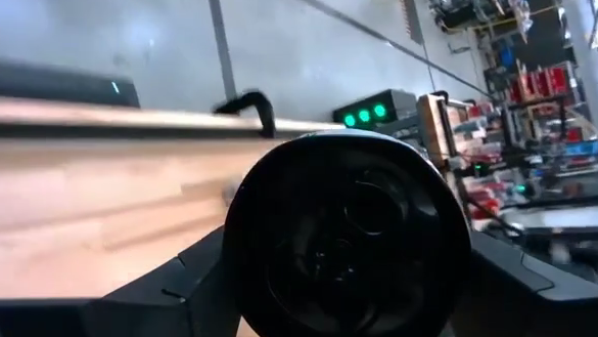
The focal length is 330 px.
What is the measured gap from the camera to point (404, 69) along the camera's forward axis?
3885 mm

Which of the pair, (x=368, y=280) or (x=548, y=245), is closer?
(x=368, y=280)

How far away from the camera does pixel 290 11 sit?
232.8 centimetres

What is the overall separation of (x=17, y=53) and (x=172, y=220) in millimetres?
1055

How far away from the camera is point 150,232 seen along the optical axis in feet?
1.503

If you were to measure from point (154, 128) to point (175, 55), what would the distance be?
1.222m

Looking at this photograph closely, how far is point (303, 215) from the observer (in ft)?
0.277

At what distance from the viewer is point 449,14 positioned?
5085mm

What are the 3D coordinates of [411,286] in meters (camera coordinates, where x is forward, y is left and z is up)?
(0.080, -0.028, -0.029)

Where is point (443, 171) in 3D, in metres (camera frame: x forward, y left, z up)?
(1.557, -0.689, -0.015)

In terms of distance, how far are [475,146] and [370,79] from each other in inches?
58.48

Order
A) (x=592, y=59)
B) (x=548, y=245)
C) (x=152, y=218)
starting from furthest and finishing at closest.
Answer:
1. (x=592, y=59)
2. (x=152, y=218)
3. (x=548, y=245)

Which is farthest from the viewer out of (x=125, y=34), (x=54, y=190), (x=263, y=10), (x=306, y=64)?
(x=306, y=64)

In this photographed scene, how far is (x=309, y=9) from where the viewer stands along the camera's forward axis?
99.34 inches

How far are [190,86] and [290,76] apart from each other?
2.600ft

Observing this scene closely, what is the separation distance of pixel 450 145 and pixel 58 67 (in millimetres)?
1690

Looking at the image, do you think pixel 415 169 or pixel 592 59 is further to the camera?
pixel 592 59

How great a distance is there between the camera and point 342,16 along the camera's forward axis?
292.7cm

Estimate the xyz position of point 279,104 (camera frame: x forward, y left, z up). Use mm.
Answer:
(2048, 117, 389)

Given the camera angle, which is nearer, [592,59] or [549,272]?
[549,272]

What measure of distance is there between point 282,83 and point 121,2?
3.181ft

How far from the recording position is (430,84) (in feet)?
14.539

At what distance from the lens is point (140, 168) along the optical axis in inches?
18.27
